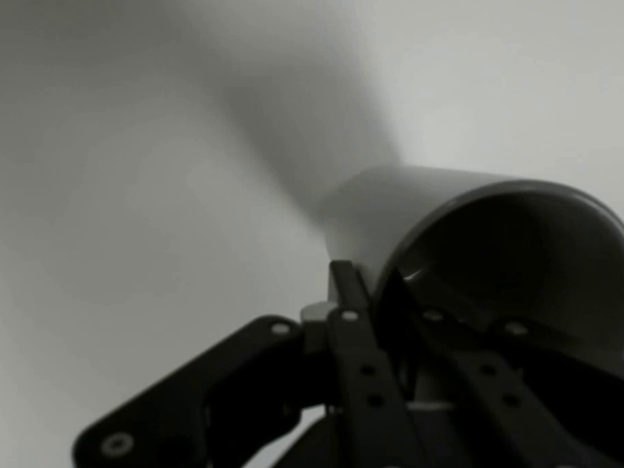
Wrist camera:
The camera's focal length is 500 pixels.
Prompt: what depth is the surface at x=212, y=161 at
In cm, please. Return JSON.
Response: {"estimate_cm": 27.3}

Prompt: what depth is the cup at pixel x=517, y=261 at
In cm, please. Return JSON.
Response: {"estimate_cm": 21.1}

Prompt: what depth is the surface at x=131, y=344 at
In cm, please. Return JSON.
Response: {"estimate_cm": 30.8}

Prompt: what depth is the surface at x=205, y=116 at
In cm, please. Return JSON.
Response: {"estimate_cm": 26.3}

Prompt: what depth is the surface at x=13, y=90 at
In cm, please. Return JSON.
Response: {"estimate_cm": 24.1}

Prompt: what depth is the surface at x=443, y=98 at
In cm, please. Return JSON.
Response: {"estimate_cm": 28.3}

